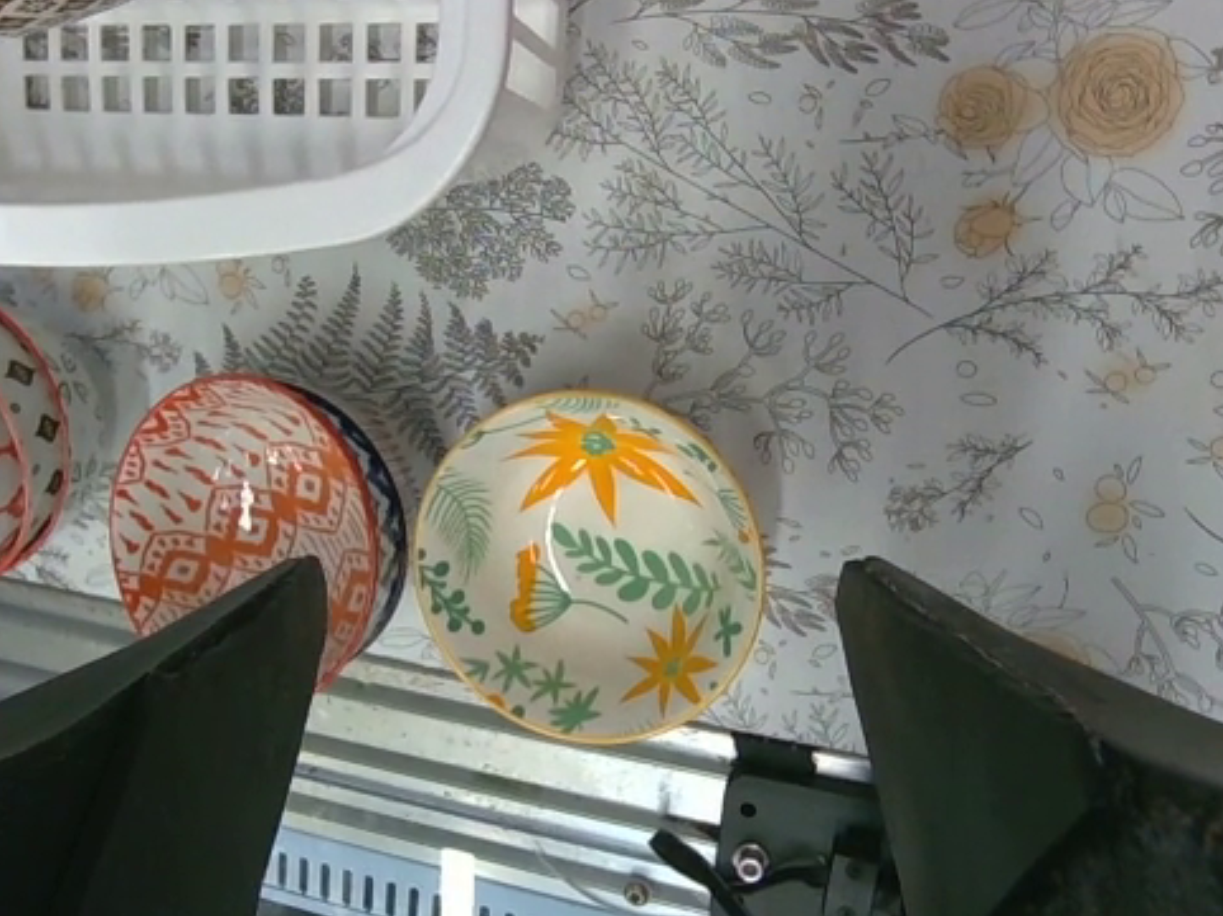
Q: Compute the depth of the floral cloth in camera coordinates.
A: 34.1 cm
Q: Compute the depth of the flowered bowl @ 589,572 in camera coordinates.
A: 38.4 cm
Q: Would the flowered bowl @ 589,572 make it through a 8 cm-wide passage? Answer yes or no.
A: no
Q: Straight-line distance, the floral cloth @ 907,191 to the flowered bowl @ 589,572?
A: 18.0 cm
